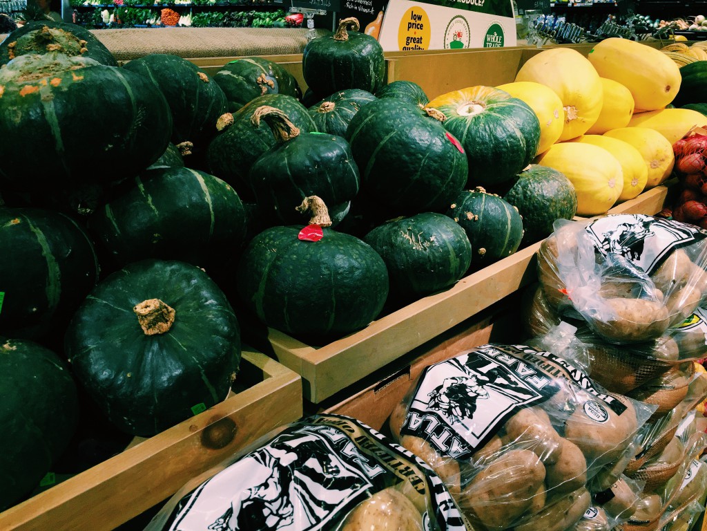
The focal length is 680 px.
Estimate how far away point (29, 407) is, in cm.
60.8
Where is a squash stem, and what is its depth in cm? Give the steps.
Position in the image: (275, 122)
Edges: (255, 110), (297, 136)
Size in the image = sqrt((297 - 255)**2 + (136 - 110)**2) = 49 px
Physical size ~ 6.3 cm
Depth = focal length * physical size / size in the image = 680 * 6.3 / 49 = 87.4 cm
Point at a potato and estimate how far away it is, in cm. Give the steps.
Position in the image: (632, 320)
Edges: (592, 323), (667, 317)
Size in the image = sqrt((667 - 592)**2 + (323 - 317)**2) = 75 px
Physical size ~ 9.9 cm
Depth = focal length * physical size / size in the image = 680 * 9.9 / 75 = 89.8 cm
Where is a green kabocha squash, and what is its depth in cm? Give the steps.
Position in the image: (155, 345)
Edges: (94, 400), (217, 287)
Size in the image = sqrt((217 - 94)**2 + (400 - 287)**2) = 167 px
Physical size ~ 16.5 cm
Depth = focal length * physical size / size in the image = 680 * 16.5 / 167 = 67.2 cm
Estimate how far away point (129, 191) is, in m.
0.74
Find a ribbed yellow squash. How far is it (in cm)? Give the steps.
Position in the image: (567, 86)
Edges: (543, 51), (593, 124)
Size in the image = sqrt((593 - 543)**2 + (124 - 51)**2) = 88 px
Physical size ~ 17.3 cm
Depth = focal length * physical size / size in the image = 680 * 17.3 / 88 = 133.7 cm
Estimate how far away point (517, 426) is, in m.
0.76
